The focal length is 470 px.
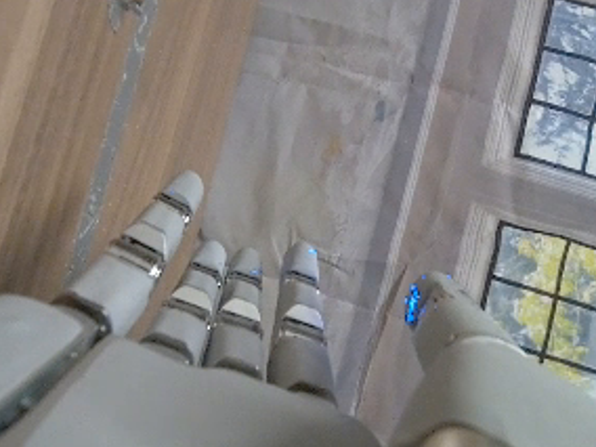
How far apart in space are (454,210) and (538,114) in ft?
0.423

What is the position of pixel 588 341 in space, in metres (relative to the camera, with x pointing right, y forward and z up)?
(0.284, 0.474, -0.109)

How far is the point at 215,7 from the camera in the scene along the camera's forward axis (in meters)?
0.361

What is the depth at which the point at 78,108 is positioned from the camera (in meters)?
0.190

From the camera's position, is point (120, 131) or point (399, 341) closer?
point (120, 131)

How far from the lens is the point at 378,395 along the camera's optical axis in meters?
0.454

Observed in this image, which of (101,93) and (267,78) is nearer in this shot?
(101,93)

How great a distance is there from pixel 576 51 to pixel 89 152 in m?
0.514

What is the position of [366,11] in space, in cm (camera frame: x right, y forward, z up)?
(7.1, 53.1, 20.9)

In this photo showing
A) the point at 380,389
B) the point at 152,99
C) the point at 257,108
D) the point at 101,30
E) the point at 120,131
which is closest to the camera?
the point at 101,30

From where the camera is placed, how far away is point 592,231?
0.493m

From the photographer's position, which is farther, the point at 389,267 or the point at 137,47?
the point at 389,267

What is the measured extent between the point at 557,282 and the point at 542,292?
18 mm

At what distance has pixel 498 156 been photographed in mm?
501

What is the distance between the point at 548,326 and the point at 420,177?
0.605 ft

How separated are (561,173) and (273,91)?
0.305 m

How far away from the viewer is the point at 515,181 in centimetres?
49.7

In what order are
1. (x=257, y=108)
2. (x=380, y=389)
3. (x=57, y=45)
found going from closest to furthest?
(x=57, y=45)
(x=380, y=389)
(x=257, y=108)

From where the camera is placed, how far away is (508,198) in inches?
19.42

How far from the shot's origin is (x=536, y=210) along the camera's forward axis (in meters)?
0.493

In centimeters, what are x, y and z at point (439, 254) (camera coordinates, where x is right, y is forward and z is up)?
(14.0, 48.0, -3.1)

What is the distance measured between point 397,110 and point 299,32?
13.3 centimetres

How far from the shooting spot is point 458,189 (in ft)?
1.618
